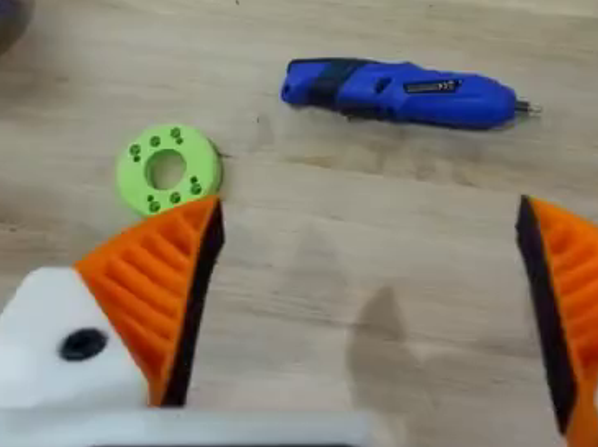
(1) What gripper opening do I need for the screwdriver seen at 397,94?
Solution: 52 millimetres.
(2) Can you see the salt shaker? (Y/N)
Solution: N.
